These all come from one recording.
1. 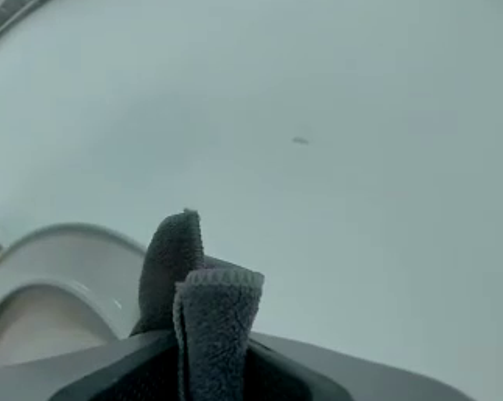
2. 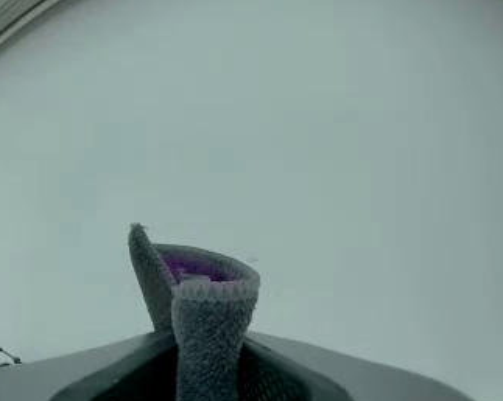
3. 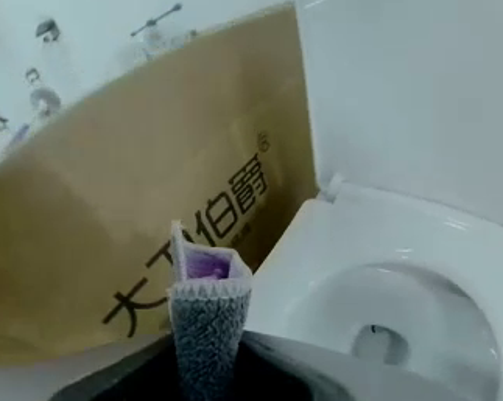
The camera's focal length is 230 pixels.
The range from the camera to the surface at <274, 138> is 42.8 cm.
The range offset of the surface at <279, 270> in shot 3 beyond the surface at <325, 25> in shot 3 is 7.0 cm.
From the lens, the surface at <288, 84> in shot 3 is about 41.8 cm away.
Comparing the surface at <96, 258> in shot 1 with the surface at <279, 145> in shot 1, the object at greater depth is the surface at <279, 145> in shot 1.
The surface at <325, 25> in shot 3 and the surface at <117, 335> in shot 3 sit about 44.5 cm from each other.
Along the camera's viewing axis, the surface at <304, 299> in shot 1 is 30.5 cm out.
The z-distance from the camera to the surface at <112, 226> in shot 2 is 58.0 cm.
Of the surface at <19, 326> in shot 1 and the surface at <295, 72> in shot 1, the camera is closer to the surface at <19, 326> in shot 1.
